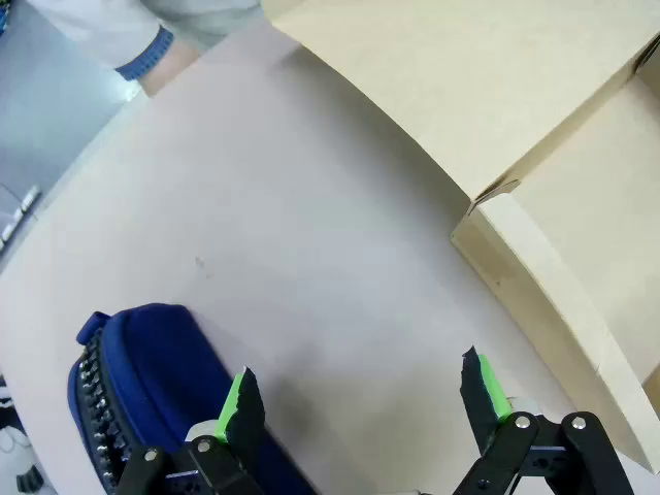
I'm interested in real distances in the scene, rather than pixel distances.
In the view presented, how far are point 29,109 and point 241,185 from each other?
1.570 meters

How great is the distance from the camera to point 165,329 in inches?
8.65

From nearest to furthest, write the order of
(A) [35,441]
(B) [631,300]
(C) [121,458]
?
1. (C) [121,458]
2. (B) [631,300]
3. (A) [35,441]

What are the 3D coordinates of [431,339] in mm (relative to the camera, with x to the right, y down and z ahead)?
(66, 56, 233)

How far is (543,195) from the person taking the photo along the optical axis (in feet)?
0.766

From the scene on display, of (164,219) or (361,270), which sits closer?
(361,270)

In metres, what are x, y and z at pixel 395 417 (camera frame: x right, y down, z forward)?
(0.043, 0.108, 0.229)

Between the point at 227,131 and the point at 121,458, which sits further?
the point at 227,131

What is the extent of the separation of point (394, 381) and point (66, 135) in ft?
5.623

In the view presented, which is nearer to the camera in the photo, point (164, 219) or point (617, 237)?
point (617, 237)

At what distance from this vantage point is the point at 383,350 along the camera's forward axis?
237 mm

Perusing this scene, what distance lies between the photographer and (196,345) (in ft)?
0.776

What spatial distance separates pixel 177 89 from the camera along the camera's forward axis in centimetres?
29.6

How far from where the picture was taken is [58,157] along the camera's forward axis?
1342mm

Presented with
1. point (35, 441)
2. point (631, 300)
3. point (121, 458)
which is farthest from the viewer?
point (35, 441)

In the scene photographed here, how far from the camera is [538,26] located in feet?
0.561

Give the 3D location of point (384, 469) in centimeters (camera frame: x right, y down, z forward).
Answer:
(3.7, 14.8, 22.4)

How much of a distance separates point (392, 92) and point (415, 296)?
129mm

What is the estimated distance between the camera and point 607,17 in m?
0.162

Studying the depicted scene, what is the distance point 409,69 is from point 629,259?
21.1 centimetres

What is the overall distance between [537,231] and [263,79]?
0.239 m

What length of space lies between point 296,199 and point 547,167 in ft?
0.607

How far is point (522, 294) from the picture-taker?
176 millimetres
